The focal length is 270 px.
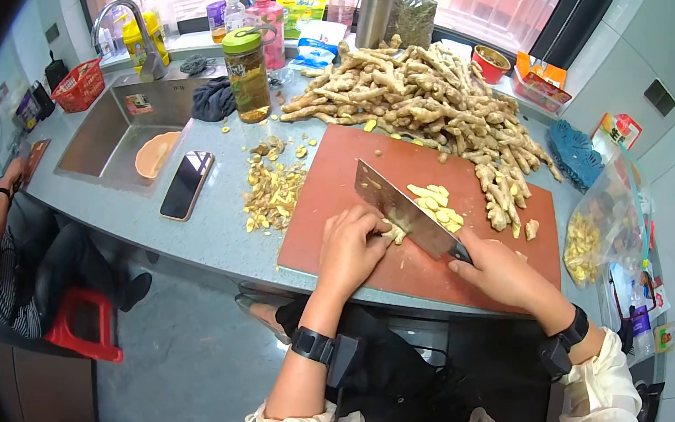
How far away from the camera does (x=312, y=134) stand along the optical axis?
1.756ft

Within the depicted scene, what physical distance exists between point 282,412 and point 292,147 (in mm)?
449

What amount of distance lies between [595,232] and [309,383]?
2.219 ft

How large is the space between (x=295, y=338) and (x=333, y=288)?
0.278ft

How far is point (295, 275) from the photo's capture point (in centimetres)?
40.3

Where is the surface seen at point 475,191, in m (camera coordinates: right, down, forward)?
(0.265, -0.041, 0.474)

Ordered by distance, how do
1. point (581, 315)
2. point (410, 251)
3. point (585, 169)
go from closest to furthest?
point (581, 315) < point (410, 251) < point (585, 169)

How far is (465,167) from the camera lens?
1.638 ft

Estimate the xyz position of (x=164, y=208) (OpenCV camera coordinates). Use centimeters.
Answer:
(-33.0, -0.8, 43.7)

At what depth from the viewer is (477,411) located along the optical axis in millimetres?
337

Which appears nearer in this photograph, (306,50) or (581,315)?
(581,315)

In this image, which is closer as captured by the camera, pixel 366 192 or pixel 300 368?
pixel 300 368

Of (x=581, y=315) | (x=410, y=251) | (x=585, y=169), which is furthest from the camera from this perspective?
(x=585, y=169)

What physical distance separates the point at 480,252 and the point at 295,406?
11.87 inches

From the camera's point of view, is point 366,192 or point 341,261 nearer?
point 341,261

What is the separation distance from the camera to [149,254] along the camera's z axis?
3.694 feet

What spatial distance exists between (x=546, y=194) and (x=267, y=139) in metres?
0.62

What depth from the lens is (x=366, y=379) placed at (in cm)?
45.2

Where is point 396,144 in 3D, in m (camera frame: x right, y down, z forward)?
(0.115, -0.132, 0.518)

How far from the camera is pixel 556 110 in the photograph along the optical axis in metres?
0.59

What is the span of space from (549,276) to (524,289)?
0.25m

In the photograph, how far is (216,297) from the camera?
1179 mm

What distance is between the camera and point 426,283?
39.3cm
